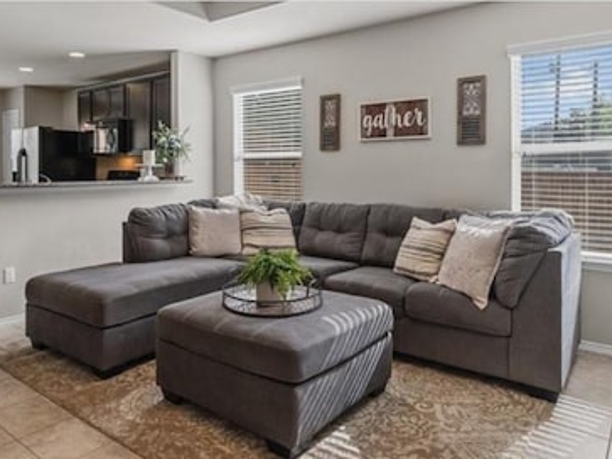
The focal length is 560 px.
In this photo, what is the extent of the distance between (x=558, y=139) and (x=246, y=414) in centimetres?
273

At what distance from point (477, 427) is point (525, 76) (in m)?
2.40

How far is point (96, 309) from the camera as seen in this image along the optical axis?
9.44 feet

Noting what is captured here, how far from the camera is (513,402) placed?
2.85m

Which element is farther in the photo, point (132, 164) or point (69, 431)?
point (132, 164)

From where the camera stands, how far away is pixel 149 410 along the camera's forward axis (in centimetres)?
256

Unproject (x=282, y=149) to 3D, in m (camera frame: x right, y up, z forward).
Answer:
(-0.23, 0.74, 5.18)

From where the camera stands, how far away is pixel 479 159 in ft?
13.3

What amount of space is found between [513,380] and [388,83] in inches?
96.2

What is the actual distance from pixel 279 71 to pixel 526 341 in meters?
3.24

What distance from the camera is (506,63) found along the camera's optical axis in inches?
153

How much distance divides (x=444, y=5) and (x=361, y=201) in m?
1.57

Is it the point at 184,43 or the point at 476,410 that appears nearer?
the point at 476,410

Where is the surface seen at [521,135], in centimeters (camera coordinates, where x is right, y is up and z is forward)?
(143, 63, 390)

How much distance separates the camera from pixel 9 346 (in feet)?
11.1

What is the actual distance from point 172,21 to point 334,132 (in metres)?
1.58

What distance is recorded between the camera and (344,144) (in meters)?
4.73

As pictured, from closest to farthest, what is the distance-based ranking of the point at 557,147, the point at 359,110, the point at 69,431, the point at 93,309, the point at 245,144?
1. the point at 69,431
2. the point at 93,309
3. the point at 557,147
4. the point at 359,110
5. the point at 245,144

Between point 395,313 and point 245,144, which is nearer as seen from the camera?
point 395,313

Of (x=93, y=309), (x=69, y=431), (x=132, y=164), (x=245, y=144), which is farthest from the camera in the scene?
(x=132, y=164)

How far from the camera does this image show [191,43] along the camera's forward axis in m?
4.92

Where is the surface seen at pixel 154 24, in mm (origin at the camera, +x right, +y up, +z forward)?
(-1202, 1618, 4299)

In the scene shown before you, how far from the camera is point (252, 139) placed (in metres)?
5.41
